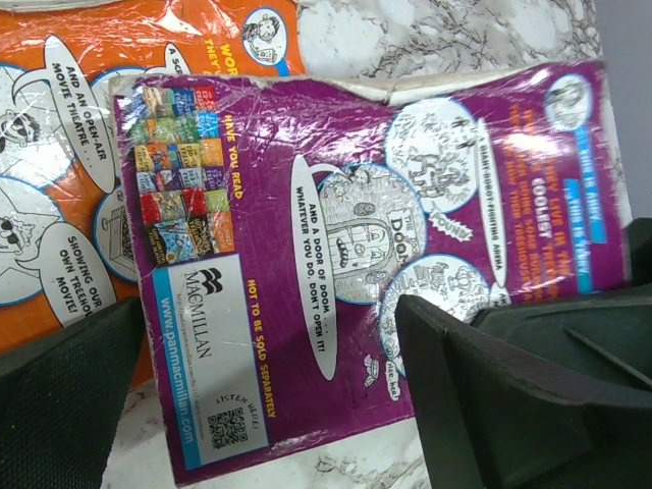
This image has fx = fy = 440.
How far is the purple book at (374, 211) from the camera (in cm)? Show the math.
True size: about 12.2 cm
Endpoints: (358, 82), (400, 418)
Size in pixels = sqrt((400 - 358)^2 + (418 - 82)^2) = 339 px
Depth = focal length * true size / size in pixels = 440 * 12.2 / 339 = 15.8 cm
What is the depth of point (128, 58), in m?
0.152
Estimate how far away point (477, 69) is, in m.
0.327
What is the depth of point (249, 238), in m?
0.140
